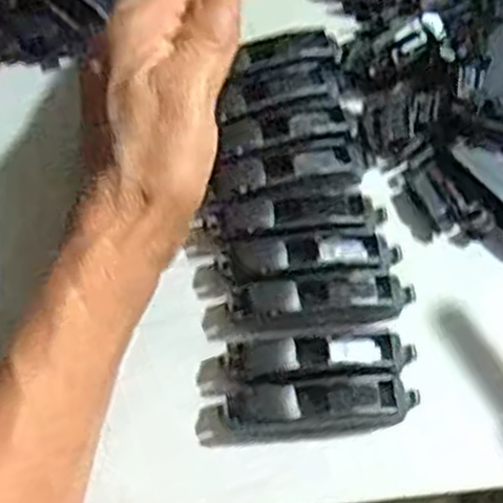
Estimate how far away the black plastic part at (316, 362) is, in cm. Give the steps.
Endpoints: (197, 373), (412, 345)
True size ≈ 8.5 cm
Apparent size = √((412 − 197)² + (373 − 345)²) = 217 px
Focal length ≈ 830 px
Distance = focal length × true size / apparent size = 830 × 8.5 / 217 = 32.5 cm
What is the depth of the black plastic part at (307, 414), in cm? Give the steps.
Endpoints: (196, 420), (419, 400)
True size ≈ 8.7 cm
Apparent size = √((419 − 196)² + (420 − 400)²) = 224 px
Distance = focal length × true size / apparent size = 830 × 8.7 / 224 = 32.2 cm
